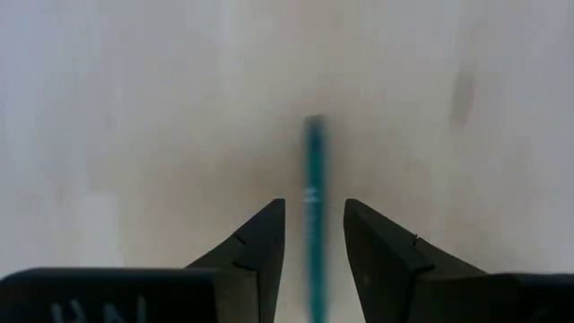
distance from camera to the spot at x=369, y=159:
12.1 cm
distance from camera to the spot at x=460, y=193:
12.1 cm
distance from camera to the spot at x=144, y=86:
12.0 cm
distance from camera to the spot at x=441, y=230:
12.4 cm
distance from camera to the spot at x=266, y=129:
12.1 cm
